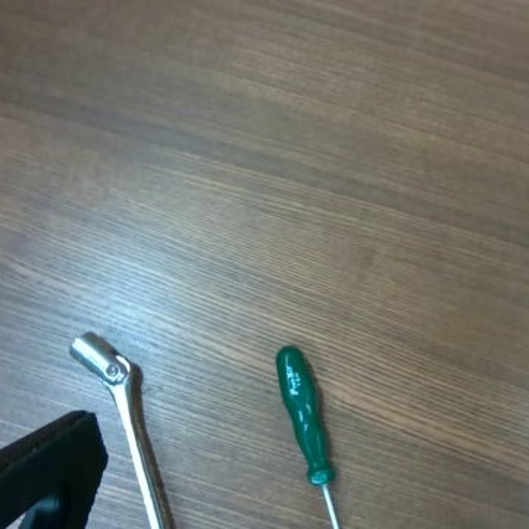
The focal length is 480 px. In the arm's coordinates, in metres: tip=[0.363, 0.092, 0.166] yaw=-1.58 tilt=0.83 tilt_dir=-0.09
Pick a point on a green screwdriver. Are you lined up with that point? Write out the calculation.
Green screwdriver: pixel (299, 390)
Going straight down, the gripper lands at: (300, 444)
Error right in the picture ≈ -0.002 m
Error up in the picture ≈ 0.028 m
Picture right, in the arm's axes = (cos(yaw), sin(yaw)) = (cos(-1.58), sin(-1.58)) = (-0.009, -1.000)
Picture up, in the arm's axes = (-sin(yaw), cos(yaw)) = (1.000, -0.009)
Move = error right * picture right + error up * picture up = -0.002 * (-0.009, -1.000) + 0.028 * (1.000, -0.009) = (0.028, 0.002) m
Goal = tip + move = (0.363, 0.092) + (0.028, 0.002) = (0.391, 0.094) m
Length of the move = sqrt(0.028^2 + 0.002^2) = 0.028 m
Lined up (within 0.02 m)? 0.028 >= 0.02, so no
